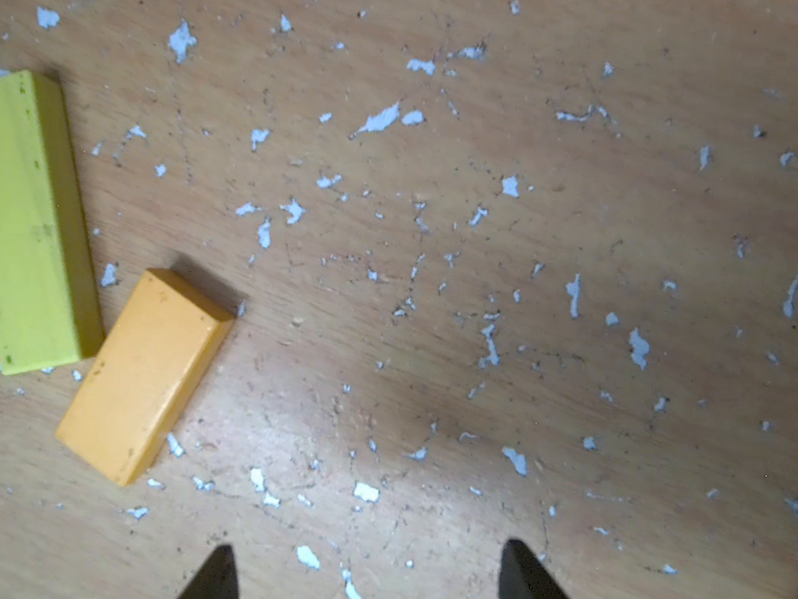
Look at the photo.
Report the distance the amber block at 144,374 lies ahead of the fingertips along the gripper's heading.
6.3 centimeters

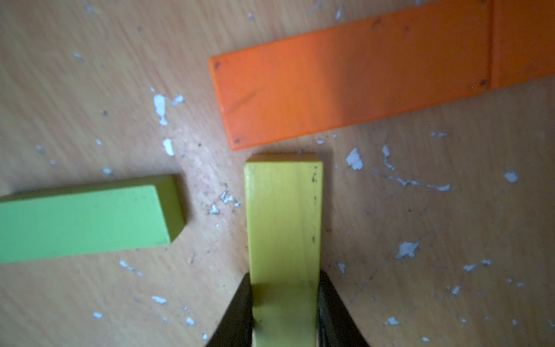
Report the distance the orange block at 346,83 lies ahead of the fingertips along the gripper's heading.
0.9 centimeters

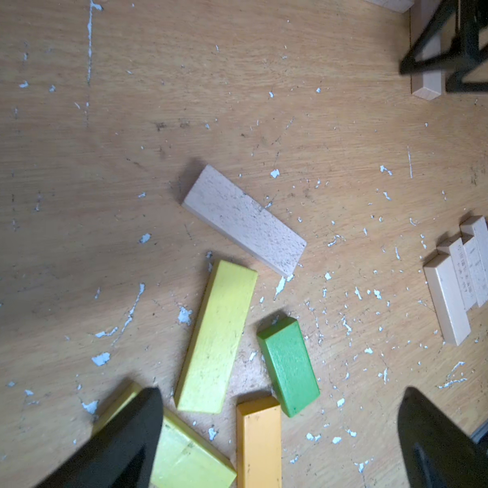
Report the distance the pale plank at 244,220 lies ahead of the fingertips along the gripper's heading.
11.2 centimeters

